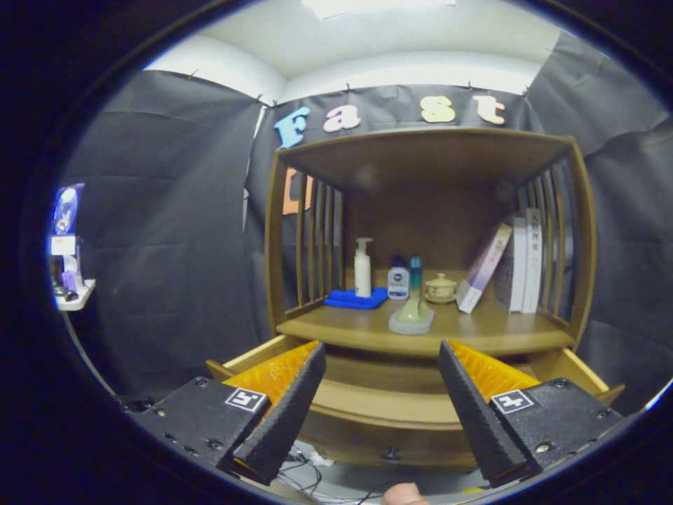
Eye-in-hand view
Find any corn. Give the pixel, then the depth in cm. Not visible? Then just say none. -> none
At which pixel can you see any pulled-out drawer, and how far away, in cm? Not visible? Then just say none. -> x=381, y=402, 28.1 centimetres
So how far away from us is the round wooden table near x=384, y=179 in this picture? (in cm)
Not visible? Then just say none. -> none
